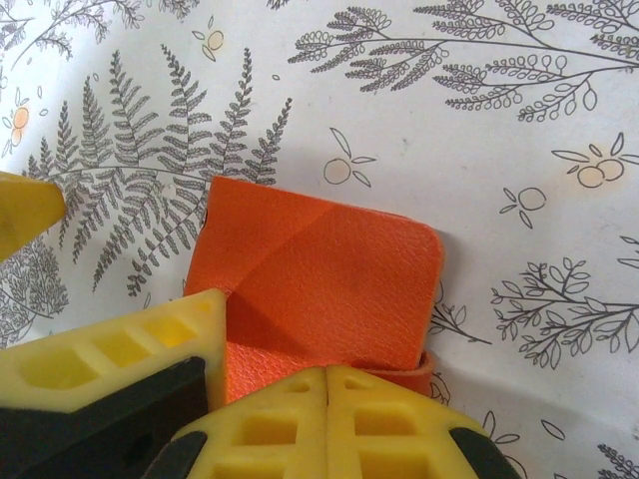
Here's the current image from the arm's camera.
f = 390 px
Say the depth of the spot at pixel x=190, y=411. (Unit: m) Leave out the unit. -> 0.075
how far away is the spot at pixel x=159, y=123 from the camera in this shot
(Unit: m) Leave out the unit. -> 0.151
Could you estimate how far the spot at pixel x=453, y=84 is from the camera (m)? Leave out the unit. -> 0.103
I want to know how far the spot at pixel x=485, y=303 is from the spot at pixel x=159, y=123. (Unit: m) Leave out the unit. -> 0.132
